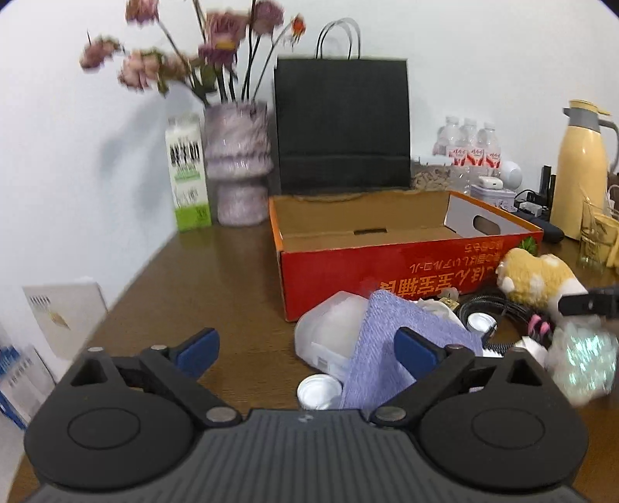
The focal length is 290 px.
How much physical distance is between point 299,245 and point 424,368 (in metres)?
0.34

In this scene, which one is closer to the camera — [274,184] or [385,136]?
[385,136]

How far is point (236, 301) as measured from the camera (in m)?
0.30

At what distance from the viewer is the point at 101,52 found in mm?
307

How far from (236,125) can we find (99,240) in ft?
1.70

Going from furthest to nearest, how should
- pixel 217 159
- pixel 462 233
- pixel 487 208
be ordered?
1. pixel 217 159
2. pixel 462 233
3. pixel 487 208

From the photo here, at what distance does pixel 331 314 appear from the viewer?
0.655 ft

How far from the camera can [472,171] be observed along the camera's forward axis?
59.3 cm

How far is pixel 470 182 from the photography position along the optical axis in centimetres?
60.1

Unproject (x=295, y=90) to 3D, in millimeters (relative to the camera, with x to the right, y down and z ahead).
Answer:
(-20, -307, 462)

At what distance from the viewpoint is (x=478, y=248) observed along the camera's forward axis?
26.0 centimetres

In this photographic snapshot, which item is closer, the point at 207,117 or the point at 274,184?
the point at 207,117

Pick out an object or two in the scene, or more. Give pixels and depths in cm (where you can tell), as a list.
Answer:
- white cap (319, 390): 18.1 cm
- brown table (216, 278): 35.4 cm
- yellow-and-white plush toy (537, 278): 21.3 cm
- purple cloth (390, 348)
- black cable (491, 305)
- translucent white container (329, 332): 19.0 cm

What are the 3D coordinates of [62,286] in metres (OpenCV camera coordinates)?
(-0.788, 0.088, 0.679)

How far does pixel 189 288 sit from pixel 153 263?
0.13 m

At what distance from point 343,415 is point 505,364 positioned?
58 millimetres

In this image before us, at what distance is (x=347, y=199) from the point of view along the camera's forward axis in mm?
455

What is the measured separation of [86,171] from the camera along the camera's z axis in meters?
0.57
